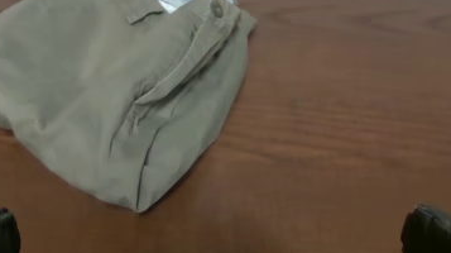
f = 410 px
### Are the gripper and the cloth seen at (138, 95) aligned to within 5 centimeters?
Nope

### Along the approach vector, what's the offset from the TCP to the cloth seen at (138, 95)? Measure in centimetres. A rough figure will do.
21 centimeters

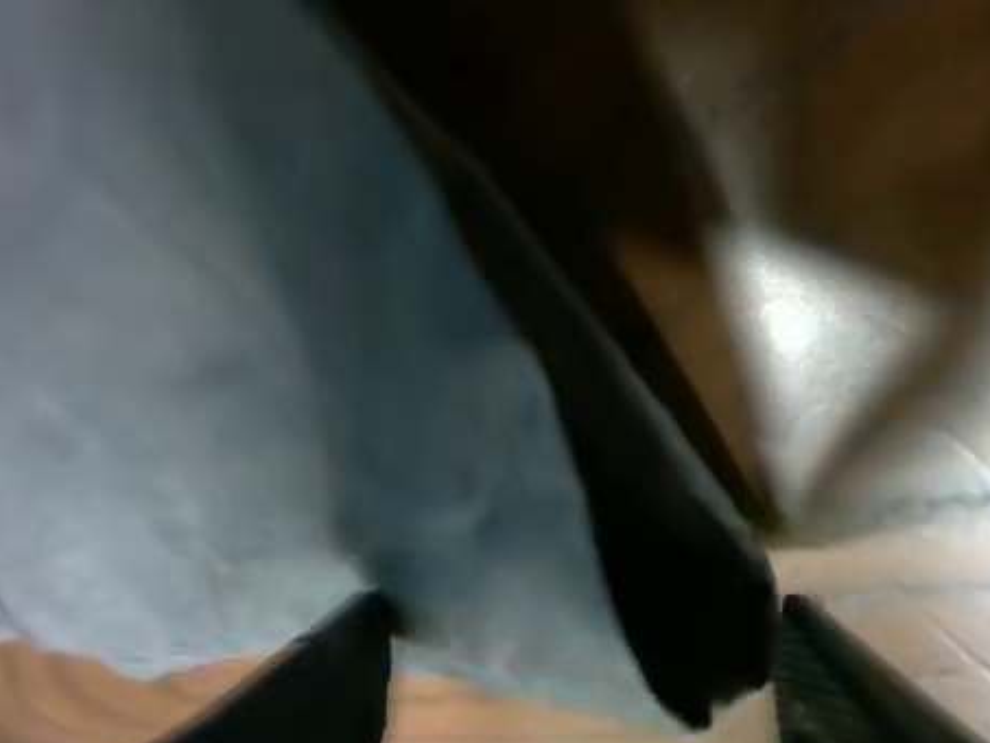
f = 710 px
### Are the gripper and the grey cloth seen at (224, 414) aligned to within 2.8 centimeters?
Nope

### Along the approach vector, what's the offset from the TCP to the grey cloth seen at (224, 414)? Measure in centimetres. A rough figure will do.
3 centimeters

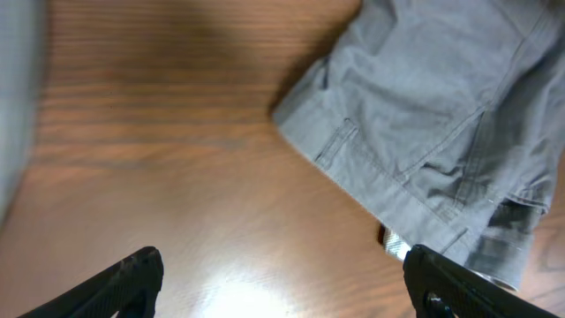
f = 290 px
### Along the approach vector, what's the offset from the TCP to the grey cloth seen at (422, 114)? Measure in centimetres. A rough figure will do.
21 centimeters

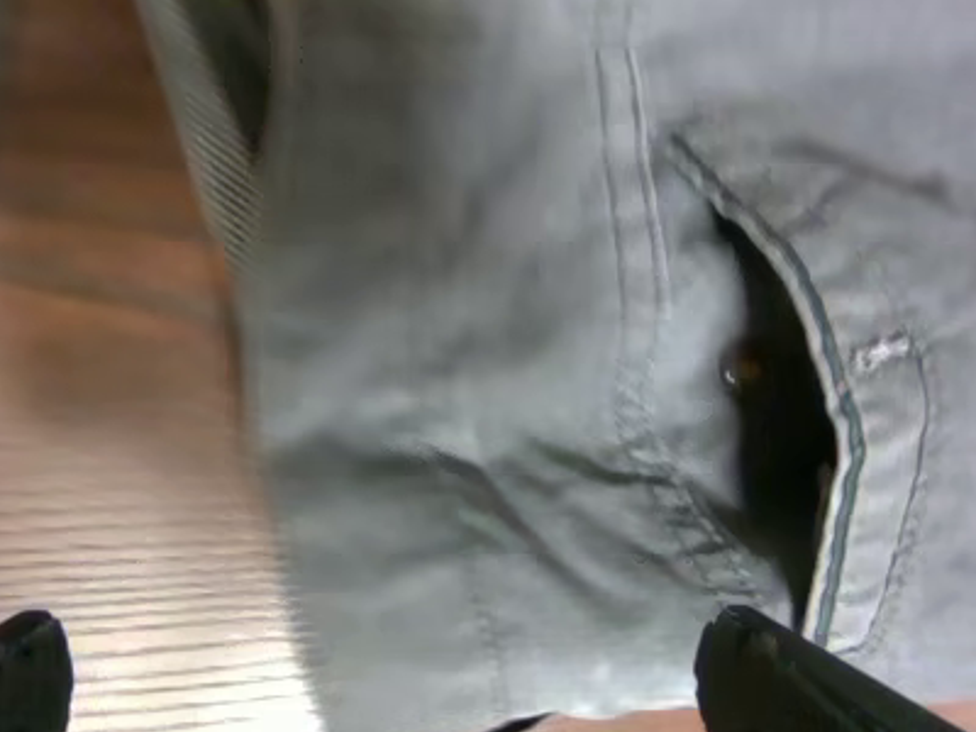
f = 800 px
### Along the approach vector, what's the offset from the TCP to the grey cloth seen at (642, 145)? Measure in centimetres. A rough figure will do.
14 centimeters

